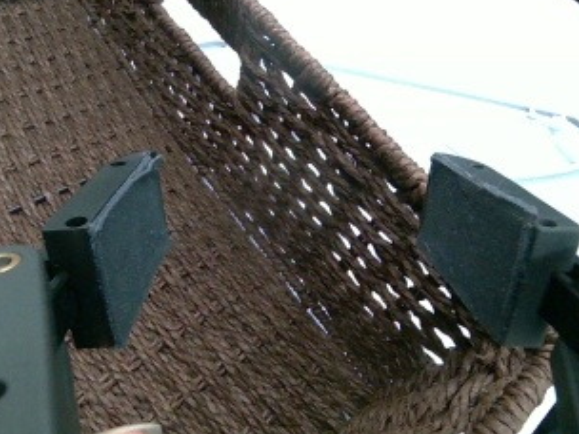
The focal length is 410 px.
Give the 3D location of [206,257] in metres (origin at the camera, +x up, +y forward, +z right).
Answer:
(-0.022, 0.224, -0.045)

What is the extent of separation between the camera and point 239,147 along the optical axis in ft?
0.70

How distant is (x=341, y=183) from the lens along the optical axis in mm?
160

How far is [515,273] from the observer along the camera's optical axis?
82 millimetres

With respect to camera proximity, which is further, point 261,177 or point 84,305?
point 261,177

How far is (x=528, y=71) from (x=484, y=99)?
8.6 cm

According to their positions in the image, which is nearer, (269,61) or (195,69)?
(269,61)

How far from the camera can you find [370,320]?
18.5cm

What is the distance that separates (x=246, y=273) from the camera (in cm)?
22.5

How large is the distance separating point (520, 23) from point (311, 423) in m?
0.48

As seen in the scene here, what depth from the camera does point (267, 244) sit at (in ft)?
0.76

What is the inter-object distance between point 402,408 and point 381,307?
40 millimetres

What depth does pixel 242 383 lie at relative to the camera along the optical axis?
0.20 meters

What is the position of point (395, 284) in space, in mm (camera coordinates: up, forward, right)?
(-26, 160, 40)

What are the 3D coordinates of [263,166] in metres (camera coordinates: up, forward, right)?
(0.025, 0.201, -0.013)

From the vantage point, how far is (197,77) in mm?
218

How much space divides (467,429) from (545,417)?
175 millimetres

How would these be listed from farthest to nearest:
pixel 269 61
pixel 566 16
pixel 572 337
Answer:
pixel 566 16
pixel 269 61
pixel 572 337

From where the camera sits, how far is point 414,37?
39.7cm

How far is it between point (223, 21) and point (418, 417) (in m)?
0.17

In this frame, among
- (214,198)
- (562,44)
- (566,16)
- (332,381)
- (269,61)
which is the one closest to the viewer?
(269,61)

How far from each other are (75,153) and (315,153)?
0.15 m
